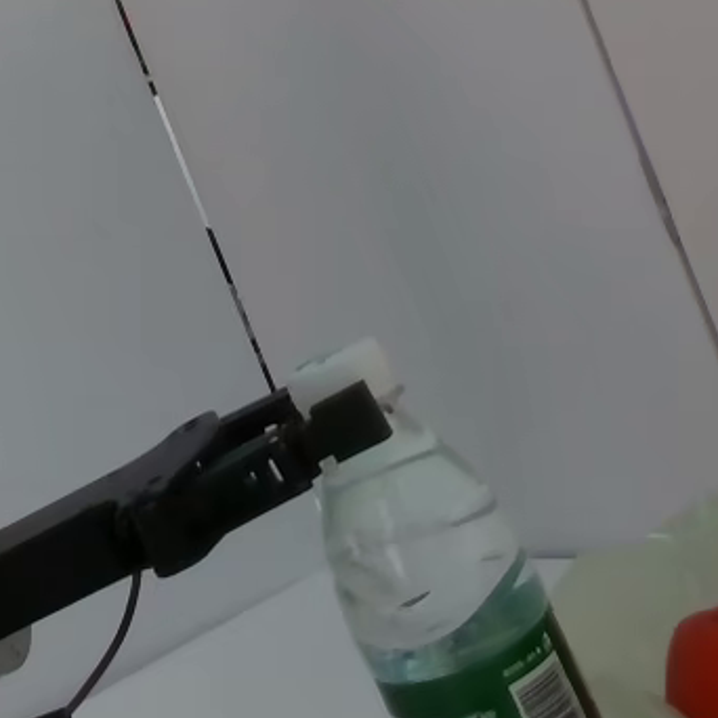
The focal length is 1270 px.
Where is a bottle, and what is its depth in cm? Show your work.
Position in the image: (444, 601)
Edge pixels: (355, 641), (528, 560)
Size in pixels = √((528 − 355)² + (641 − 560)²) = 191 px
True size ≈ 5.8 cm
Depth = focal length × true size ÷ size in pixels = 1270 × 5.8 ÷ 191 = 38.6 cm
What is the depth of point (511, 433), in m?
0.789
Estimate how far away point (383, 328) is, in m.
0.864
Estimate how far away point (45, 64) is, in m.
0.950
